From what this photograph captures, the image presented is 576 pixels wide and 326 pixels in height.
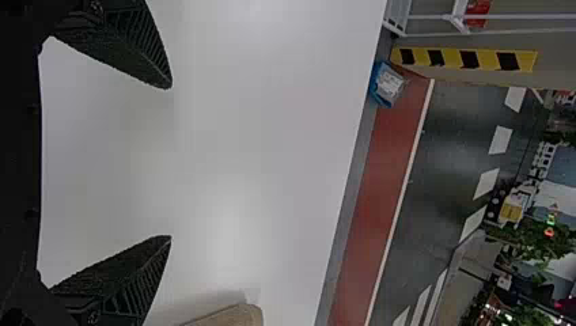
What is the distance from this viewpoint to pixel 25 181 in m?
0.086

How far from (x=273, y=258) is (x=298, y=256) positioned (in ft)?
0.175

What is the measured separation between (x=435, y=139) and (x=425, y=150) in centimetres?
23.4

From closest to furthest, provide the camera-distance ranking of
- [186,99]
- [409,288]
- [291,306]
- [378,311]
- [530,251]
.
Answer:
[186,99] → [291,306] → [378,311] → [409,288] → [530,251]

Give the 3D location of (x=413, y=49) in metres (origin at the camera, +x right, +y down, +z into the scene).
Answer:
(0.822, -0.735, 1.915)

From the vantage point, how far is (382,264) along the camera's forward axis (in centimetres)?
286.7

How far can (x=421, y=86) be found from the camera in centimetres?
253.8

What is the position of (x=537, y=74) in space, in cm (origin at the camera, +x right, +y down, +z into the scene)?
(138.5, -48.8, 161.9)

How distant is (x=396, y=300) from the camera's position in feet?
12.059

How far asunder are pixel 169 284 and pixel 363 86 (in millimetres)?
361

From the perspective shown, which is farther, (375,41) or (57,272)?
(375,41)

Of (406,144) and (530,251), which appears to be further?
(530,251)

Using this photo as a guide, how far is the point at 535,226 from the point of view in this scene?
7.572 metres

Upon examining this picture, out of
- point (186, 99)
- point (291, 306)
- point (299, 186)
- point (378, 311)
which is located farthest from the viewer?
point (378, 311)

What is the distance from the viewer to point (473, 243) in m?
6.589

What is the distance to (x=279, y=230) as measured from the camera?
39.5 centimetres

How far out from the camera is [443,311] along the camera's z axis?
239.25 inches

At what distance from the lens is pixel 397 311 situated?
152.24 inches

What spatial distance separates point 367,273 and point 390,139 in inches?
50.81

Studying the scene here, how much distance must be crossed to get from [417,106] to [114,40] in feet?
9.100

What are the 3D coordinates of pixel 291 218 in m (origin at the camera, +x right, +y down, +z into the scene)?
(0.005, 0.078, 0.406)

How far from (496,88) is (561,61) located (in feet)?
12.365

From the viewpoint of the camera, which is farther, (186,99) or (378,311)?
(378,311)
